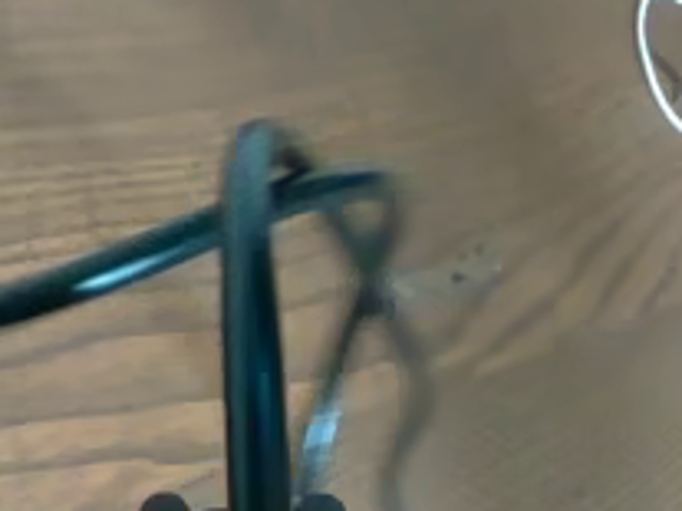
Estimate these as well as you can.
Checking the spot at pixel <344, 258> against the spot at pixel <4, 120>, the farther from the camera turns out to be the spot at pixel <344, 258>.
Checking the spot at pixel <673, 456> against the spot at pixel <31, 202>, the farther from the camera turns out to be the spot at pixel <673, 456>.
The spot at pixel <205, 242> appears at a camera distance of 15.5 inches.
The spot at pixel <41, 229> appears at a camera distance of 13.8 inches.
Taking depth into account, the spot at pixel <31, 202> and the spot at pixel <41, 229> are 0.4 inches apart.
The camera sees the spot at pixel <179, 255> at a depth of 15.1 inches.
